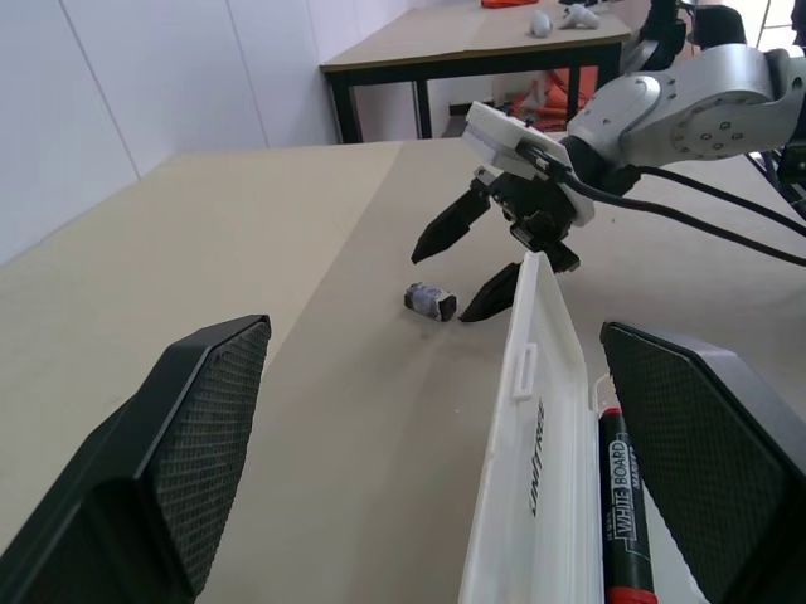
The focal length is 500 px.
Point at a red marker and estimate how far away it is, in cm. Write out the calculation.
Pixel: (622, 503)
Opposite edges: (602, 509), (644, 504)
Span in the image = √((644 - 602)² + (509 - 504)²) = 42 px
Physical span ≈ 1.8 cm
Distance from the camera = focal length × physical span / span in the image = 500 × 1.8 / 42 = 21.4 cm
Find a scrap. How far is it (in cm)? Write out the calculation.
Pixel: (431, 302)
Opposite edges: (405, 291), (455, 311)
Span in the image = √((455 - 405)² + (311 - 291)²) = 54 px
Physical span ≈ 4.0 cm
Distance from the camera = focal length × physical span / span in the image = 500 × 4.0 / 54 = 37.0 cm
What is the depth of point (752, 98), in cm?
27.7
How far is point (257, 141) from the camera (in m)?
1.02
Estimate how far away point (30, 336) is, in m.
0.42
